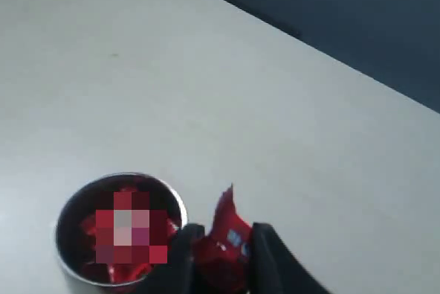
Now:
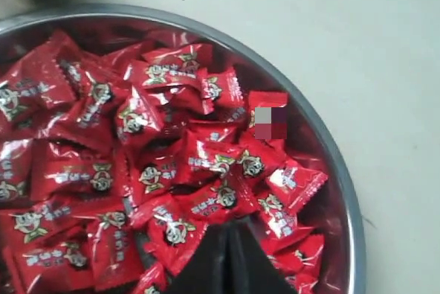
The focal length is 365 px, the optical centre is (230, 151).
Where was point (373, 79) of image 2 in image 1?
out of view
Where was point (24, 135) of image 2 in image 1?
out of view
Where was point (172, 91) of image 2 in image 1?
out of view
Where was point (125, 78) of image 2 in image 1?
out of view
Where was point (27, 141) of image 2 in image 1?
out of view
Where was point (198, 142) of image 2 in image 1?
out of view
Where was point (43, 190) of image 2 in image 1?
out of view
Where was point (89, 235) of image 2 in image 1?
out of view
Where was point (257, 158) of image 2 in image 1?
out of view
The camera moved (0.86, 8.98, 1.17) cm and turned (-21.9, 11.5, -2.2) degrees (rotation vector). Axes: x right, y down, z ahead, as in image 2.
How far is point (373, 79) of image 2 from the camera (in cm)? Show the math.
Same point in image 1: out of view, so can't triangulate
Depth ≈ 28.5 cm
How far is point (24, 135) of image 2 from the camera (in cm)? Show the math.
Same point in image 1: out of view, so can't triangulate
Depth ≈ 17.8 cm
